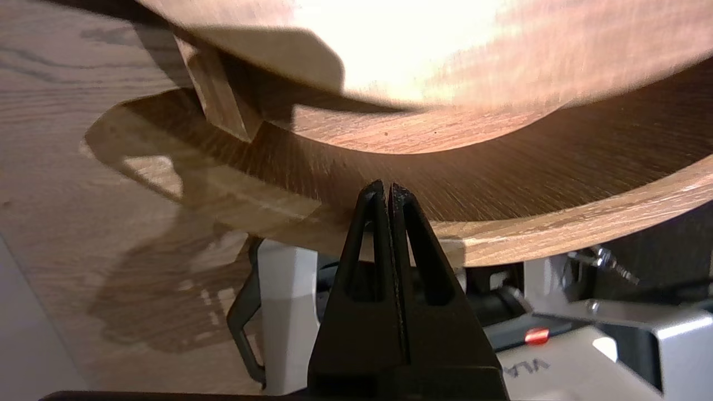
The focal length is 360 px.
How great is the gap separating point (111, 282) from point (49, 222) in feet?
0.556

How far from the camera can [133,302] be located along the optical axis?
82.5cm

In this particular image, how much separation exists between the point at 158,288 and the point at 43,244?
0.237 m

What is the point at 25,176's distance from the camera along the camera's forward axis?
70.6 cm

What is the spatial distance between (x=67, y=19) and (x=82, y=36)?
0.028 metres

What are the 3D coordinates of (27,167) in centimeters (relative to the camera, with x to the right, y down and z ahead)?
(-62.9, -6.9, 70.1)

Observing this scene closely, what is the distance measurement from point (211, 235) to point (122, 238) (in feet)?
0.595

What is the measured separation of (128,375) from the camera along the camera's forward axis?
882mm

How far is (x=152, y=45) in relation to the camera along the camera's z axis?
2.053 ft

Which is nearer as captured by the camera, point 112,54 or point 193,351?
point 112,54

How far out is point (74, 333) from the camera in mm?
826

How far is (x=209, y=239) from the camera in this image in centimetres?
80.4

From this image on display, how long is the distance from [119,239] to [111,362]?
0.324 meters

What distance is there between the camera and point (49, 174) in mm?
712

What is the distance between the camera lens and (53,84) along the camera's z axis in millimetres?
623

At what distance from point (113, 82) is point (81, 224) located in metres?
0.313

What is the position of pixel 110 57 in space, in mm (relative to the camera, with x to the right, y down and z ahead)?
(-424, -253, 630)

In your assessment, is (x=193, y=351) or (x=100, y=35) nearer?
(x=100, y=35)

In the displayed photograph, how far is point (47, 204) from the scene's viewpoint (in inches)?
28.73

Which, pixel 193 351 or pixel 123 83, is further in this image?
pixel 193 351

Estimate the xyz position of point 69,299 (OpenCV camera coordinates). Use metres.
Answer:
(-0.627, 0.211, 0.799)
